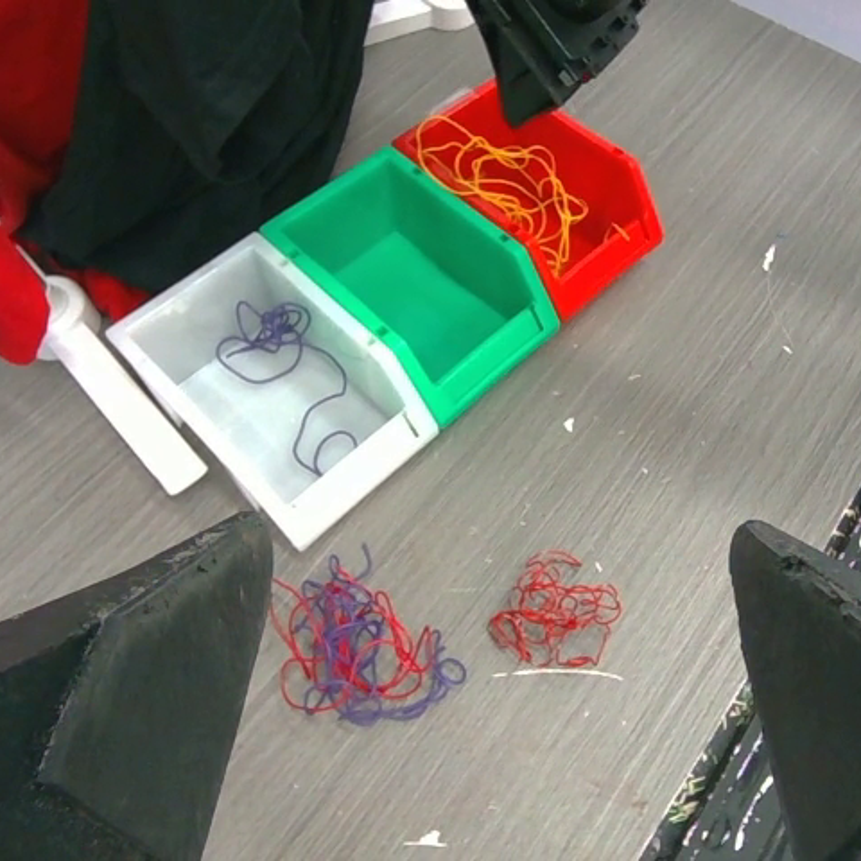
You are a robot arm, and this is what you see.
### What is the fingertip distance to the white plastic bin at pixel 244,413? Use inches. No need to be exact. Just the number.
17

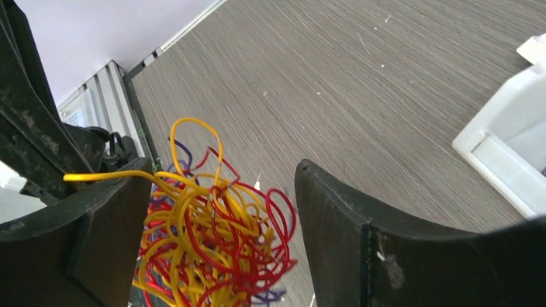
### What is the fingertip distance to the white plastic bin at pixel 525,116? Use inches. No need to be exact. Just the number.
10

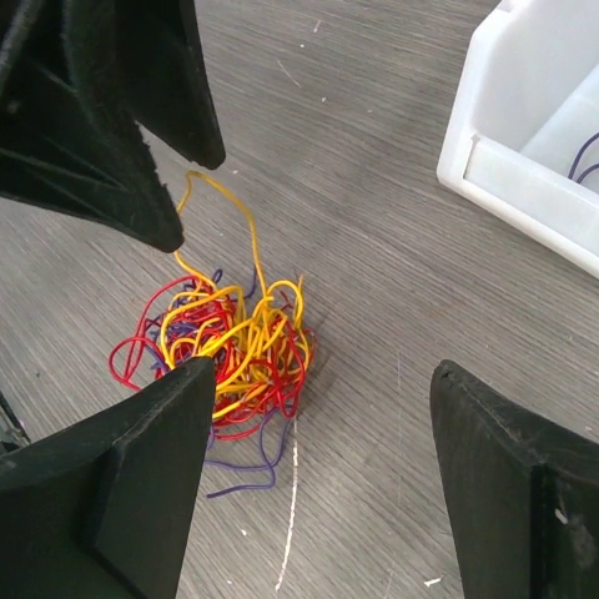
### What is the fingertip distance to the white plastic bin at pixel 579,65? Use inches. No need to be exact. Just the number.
8

